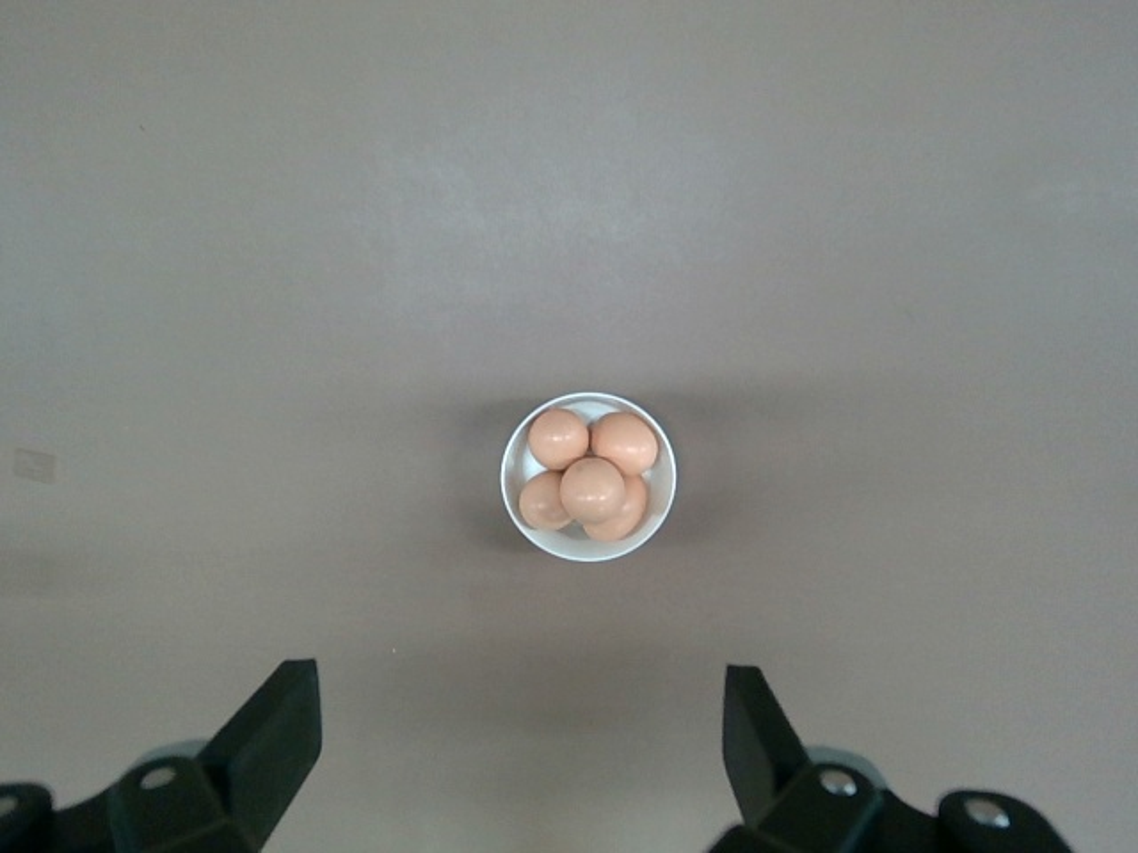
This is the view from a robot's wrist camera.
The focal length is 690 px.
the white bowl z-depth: 49.2 centimeters
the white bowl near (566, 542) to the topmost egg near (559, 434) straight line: 8.4 centimeters
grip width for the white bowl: 12.0 centimeters
